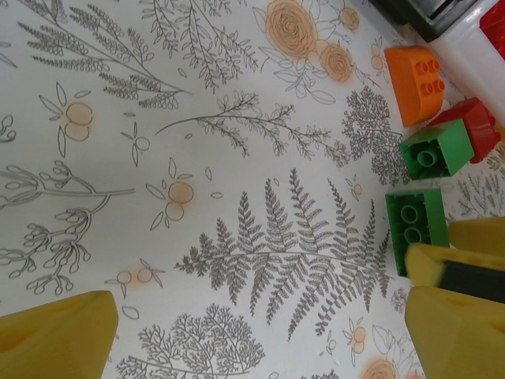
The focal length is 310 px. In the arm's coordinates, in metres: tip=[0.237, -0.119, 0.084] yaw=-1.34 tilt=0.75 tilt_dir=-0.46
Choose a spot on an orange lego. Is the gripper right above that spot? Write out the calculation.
Orange lego: at (413, 65)
Spot straight below the gripper: (187, 270)
Offset right in the image ≈ 0.163 m
Offset up in the image ≈ 0.138 m
Image right, in the arm's axes = (cos(yaw), sin(yaw)) = (cos(-1.34), sin(-1.34)) = (0.229, -0.973)
Image up, in the arm's axes = (-sin(yaw), cos(yaw)) = (0.973, 0.229)
Move = offset right * image right + offset up * image up = 0.163 * (0.229, -0.973) + 0.138 * (0.973, 0.229) = (0.172, -0.127) m
Goal = tip + move = (0.237, -0.119) + (0.172, -0.127) = (0.409, -0.246) m
Length of the move = sqrt(0.172^2 + (-0.127)^2) = 0.214 m
Lined up (within 0.02 m)? 0.214 >= 0.02, so no
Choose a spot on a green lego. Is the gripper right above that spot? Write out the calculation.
Green lego: at (416, 213)
Spot straight below the gripper: (187, 270)
Offset right in the image ≈ 0.154 m
Offset up in the image ≈ 0.027 m
Image right, in the arm's axes = (cos(yaw), sin(yaw)) = (cos(-1.34), sin(-1.34)) = (0.229, -0.973)
Image up, in the arm's axes = (-sin(yaw), cos(yaw)) = (0.973, 0.229)
Move = offset right * image right + offset up * image up = 0.154 * (0.229, -0.973) + 0.027 * (0.973, 0.229) = (0.062, -0.144) m
Goal = tip + move = (0.237, -0.119) + (0.062, -0.144) = (0.299, -0.263) m
Length of the move = sqrt(0.062^2 + (-0.144)^2) = 0.157 m
Lined up (within 0.02 m)? 0.157 >= 0.02, so no
